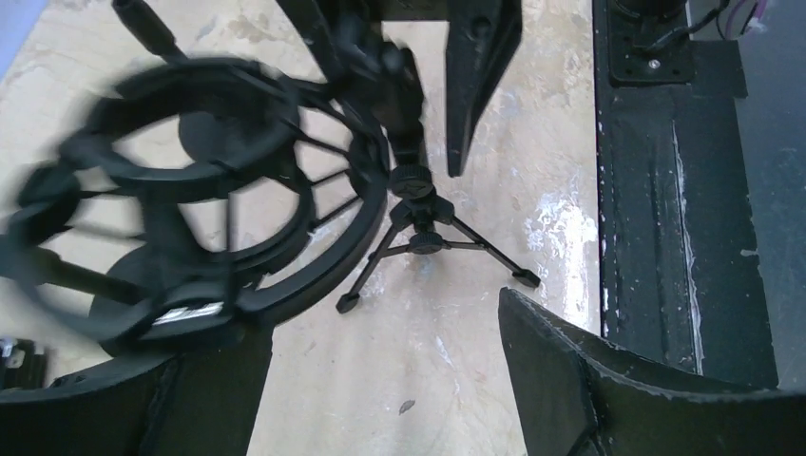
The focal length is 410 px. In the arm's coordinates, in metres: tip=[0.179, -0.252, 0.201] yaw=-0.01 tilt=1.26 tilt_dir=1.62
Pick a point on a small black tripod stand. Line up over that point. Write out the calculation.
Small black tripod stand: pixel (395, 100)
Going straight down, the gripper lands at: (439, 357)
Offset right in the image ≈ 0.003 m
Offset up in the image ≈ 0.085 m
Image right, in the arm's axes = (cos(yaw), sin(yaw)) = (cos(-0.01), sin(-0.01)) = (1.000, -0.010)
Image up, in the arm's axes = (-sin(yaw), cos(yaw)) = (0.010, 1.000)
Move = offset right * image right + offset up * image up = 0.003 * (1.000, -0.010) + 0.085 * (0.010, 1.000) = (0.004, 0.085) m
New position = tip + move = (0.179, -0.252) + (0.004, 0.085) = (0.183, -0.167) m
Length of the move = sqrt(0.004^2 + 0.085^2) = 0.085 m
Lined up before moving (within 0.02 m)? 0.085 >= 0.02, so no
